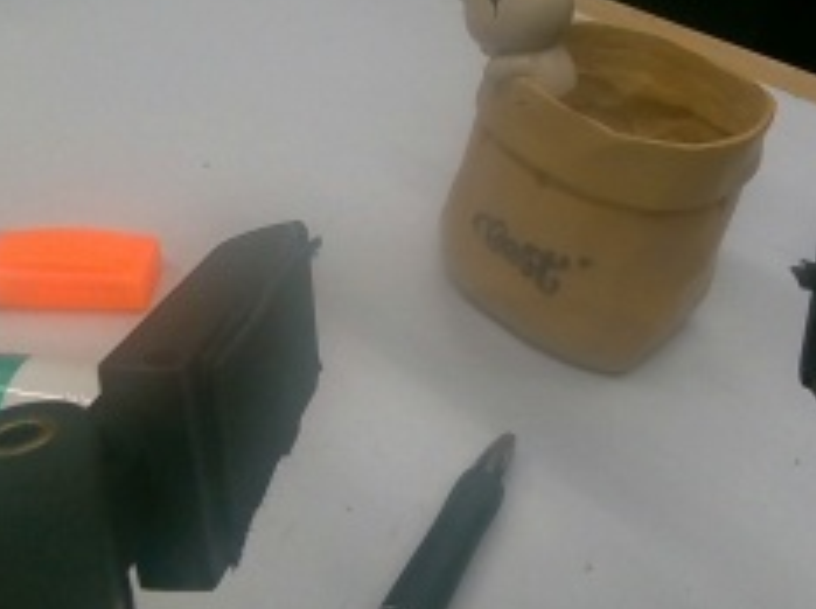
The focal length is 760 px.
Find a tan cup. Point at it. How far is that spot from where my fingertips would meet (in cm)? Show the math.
Where the fingertips would meet: pixel (559, 295), depth ≈ 11.2 cm
Tan cup: pixel (607, 169), depth ≈ 18.4 cm
Ahead = object depth - fingertip depth = 18.4 - 11.2 = 7.2 cm
Right of the fingertips ≈ 1.7 cm
Down from the fingertips ≈ -2.6 cm
Distance = √(ahead² + right² + down²) = √(7.2² + 1.7² + (-2.6)²) = 7.8 cm
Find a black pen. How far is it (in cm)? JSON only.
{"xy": [478, 495], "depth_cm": 17.9}
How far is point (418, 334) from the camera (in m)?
0.23
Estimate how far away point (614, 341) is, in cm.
21.2
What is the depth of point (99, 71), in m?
0.33
